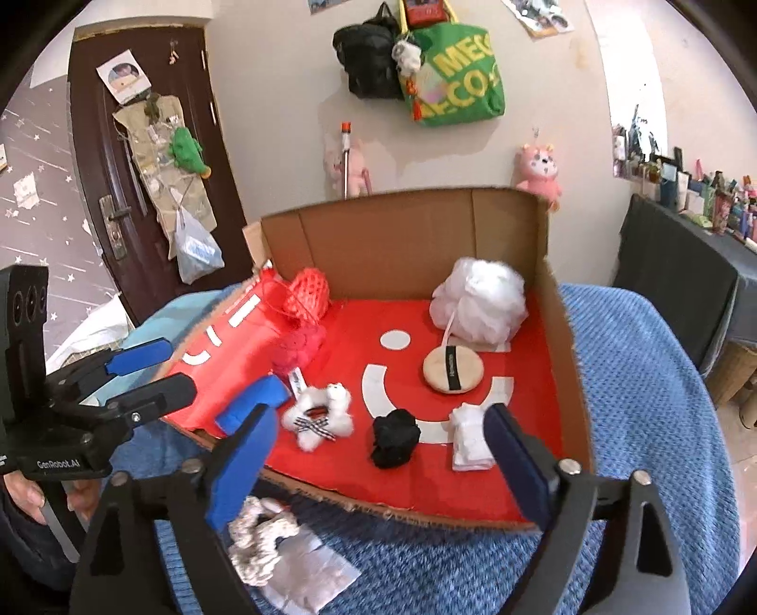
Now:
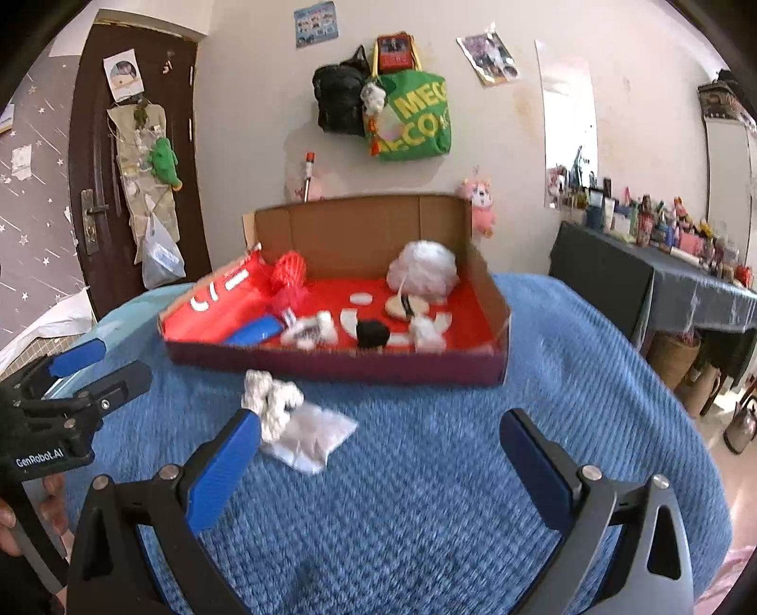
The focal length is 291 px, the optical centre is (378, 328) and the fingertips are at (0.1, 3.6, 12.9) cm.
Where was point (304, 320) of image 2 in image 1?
[312, 393]
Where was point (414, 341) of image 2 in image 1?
[453, 448]
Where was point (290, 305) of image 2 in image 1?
[298, 362]
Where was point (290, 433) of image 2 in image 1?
[279, 578]
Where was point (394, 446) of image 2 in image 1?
[396, 610]
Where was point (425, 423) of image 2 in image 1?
[440, 585]
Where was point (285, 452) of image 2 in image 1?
[274, 595]
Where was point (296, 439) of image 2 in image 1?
[285, 588]
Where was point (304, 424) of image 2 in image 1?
[296, 567]
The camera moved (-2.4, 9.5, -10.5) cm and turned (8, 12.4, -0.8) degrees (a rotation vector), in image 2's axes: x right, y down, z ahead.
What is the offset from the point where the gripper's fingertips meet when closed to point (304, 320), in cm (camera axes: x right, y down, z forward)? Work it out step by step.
Same point in image 1: (312, 393)
Lens distortion: small
Without the rotation = (312, 393) rotated by (-8, -12.4, 0.8) degrees = (235, 443)
Disparity in y = 443 − 320 = 123 px
Pixels from centre = 443 − 328 = 115 px
Depth = (focal length × move down − pixels from centre × move ahead) / disparity = (291 × 9.5 − 115 × (-10.5)) / 123 = (2764.5 − (-1207.5)) / 123 = 3972 / 123 = 32.3 cm
Right of the camera ≈ -8.5 cm
Down from the camera ≈ -0.9 cm
Offset = (right, down, depth) − fingertips = (-8.5, -0.9, 32.3) − (0.1, 3.6, 12.9) = (-8.6, -4.5, 19.4) cm
Between the fingers? no
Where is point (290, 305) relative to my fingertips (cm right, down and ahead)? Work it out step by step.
Same point in image 1: (298, 362)
Lens distortion: small
Without the rotation = (298, 362) rotated by (-8, -12.4, 0.8) degrees = (220, 408)
Disparity in y = 408 − 305 = 103 px
Pixels from centre = 408 − 328 = 80 px
Depth = (focal length × move down − pixels from centre × move ahead) / disparity = (291 × 9.5 − 80 × (-10.5)) / 103 = (2764.5 − (-840)) / 103 = 3604.5 / 103 = 35.0 cm
Right of the camera ≈ -11.0 cm
Down from the camera ≈ -2.8 cm
Offset = (right, down, depth) − fingertips = (-11.0, -2.8, 35.0) − (0.1, 3.6, 12.9) = (-11.1, -6.4, 22.1) cm
Between the fingers? no
